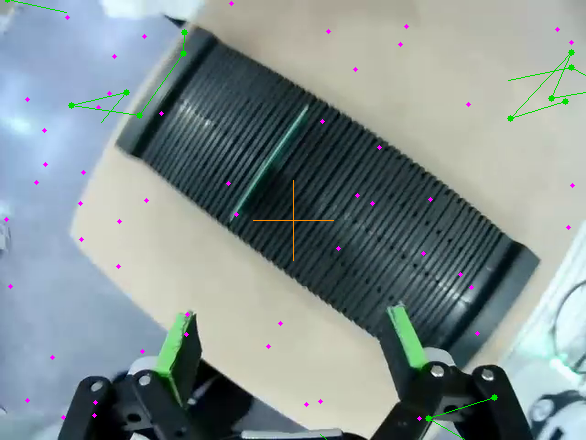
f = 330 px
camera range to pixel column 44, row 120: 145.9 cm
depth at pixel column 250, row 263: 38.0 cm
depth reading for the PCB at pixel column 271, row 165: 35.0 cm
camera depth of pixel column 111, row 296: 142.7 cm
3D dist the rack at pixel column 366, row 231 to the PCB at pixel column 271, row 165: 12.3 cm
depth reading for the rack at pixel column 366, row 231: 34.1 cm
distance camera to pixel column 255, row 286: 38.1 cm
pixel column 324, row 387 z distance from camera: 36.9 cm
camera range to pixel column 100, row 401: 7.8 cm
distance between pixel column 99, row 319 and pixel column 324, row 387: 151.2 cm
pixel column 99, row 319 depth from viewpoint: 145.0 cm
